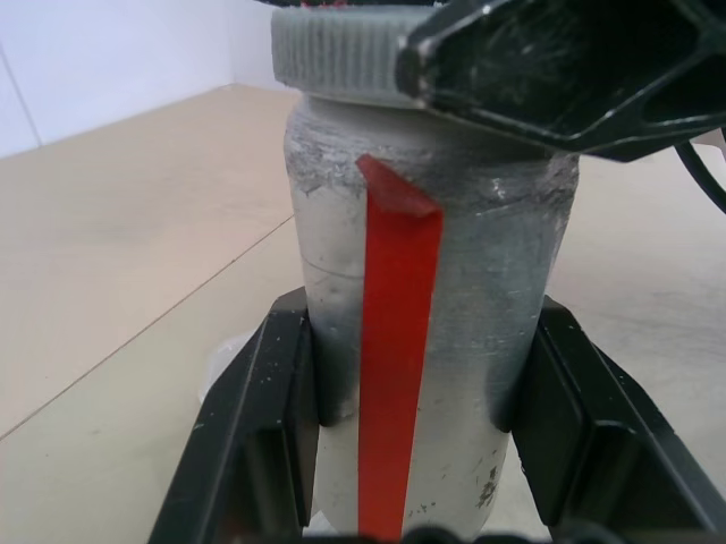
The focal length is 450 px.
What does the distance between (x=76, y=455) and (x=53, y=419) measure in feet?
0.09

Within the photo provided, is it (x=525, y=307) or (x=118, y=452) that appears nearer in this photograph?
(x=525, y=307)

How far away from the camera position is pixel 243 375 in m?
0.07

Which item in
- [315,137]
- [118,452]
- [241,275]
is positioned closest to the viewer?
[315,137]

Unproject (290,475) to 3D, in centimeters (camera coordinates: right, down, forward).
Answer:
(-1.0, 2.8, 6.3)

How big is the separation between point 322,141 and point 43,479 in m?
0.21

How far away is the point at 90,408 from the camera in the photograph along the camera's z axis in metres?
0.22

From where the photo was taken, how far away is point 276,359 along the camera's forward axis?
67mm

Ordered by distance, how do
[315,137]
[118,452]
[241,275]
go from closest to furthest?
[315,137] → [118,452] → [241,275]

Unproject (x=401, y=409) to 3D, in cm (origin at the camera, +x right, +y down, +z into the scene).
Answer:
(0.6, 2.2, 7.2)

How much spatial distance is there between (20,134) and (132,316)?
1.277ft

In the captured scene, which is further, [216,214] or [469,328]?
[216,214]

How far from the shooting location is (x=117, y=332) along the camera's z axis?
0.26m

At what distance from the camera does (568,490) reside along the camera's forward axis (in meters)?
0.07

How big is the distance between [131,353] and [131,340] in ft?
0.04

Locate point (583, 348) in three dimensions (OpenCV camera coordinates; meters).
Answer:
(0.035, 0.012, 0.070)

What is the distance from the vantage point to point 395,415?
0.237 feet

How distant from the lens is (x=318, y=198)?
6.2 centimetres

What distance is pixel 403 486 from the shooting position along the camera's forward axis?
8.2 cm

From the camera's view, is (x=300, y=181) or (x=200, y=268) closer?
(x=300, y=181)

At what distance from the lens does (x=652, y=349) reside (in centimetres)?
25.1

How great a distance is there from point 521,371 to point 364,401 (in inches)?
1.06
